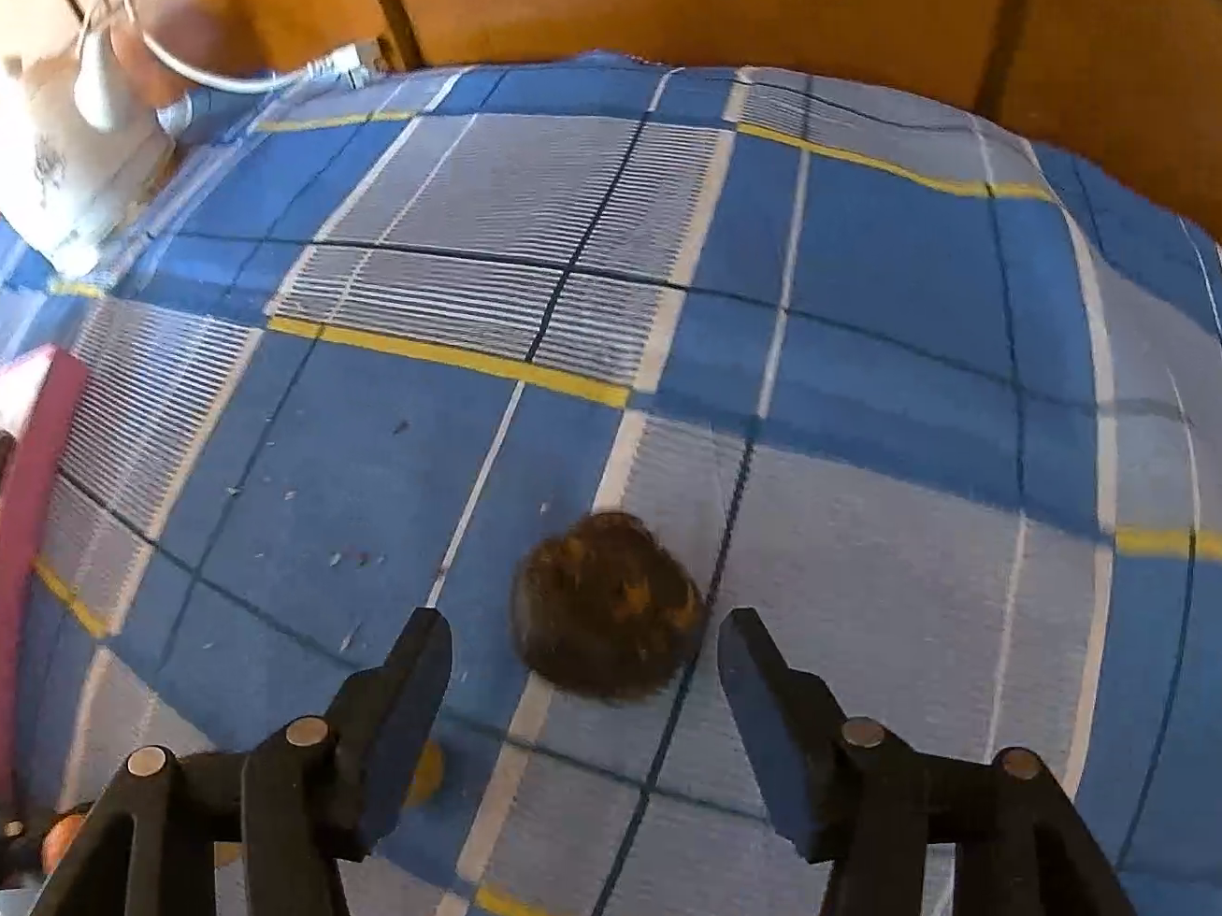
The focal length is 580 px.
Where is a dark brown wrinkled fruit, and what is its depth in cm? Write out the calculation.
Pixel: (608, 608)
Edges: (535, 545), (670, 680)
Size in the image = √((670 − 535)² + (680 − 545)²) = 191 px
True size ≈ 4.6 cm
Distance from the camera = focal length × true size ÷ size in the image = 580 × 4.6 ÷ 191 = 14.0 cm
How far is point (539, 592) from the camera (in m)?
0.13
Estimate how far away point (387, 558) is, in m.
0.17
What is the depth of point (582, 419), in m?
0.18
